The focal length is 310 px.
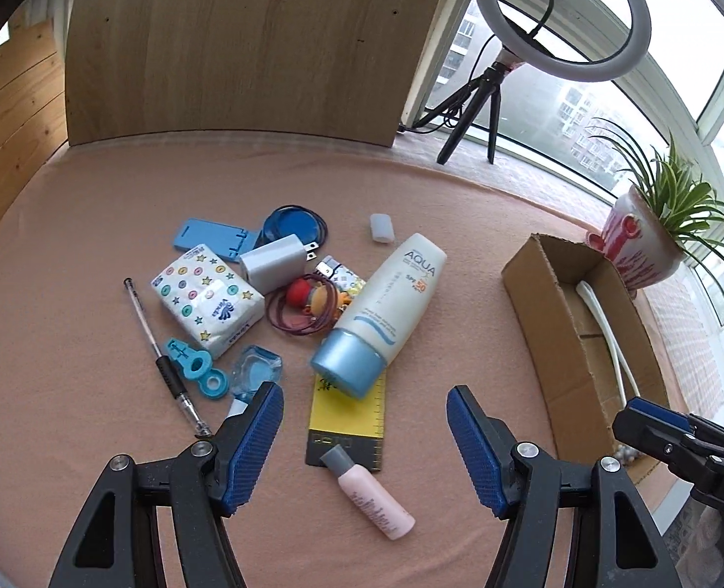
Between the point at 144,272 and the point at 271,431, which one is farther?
the point at 144,272

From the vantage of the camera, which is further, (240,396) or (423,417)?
(423,417)

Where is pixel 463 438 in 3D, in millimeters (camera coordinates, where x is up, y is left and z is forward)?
(-49, -35, 92)

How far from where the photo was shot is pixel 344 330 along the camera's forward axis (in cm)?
19.5

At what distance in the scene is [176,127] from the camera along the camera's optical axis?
33.3 cm

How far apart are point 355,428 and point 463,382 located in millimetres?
96

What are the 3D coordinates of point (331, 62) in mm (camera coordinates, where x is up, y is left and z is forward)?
(302, 40, 315)

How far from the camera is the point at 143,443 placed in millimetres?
143

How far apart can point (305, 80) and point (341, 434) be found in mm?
406

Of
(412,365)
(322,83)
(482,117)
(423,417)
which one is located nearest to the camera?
(423,417)

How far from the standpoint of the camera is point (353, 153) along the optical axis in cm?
38.3

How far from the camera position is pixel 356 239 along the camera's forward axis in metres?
0.286

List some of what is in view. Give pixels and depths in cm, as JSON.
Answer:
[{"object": "pink bottle", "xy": [372, 496], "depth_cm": 15.0}]

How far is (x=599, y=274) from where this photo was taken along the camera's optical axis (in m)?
0.318

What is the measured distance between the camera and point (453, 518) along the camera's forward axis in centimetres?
16.4

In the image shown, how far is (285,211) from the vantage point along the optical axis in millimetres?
262

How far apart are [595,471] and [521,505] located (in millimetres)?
29

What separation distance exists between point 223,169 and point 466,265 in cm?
29.0
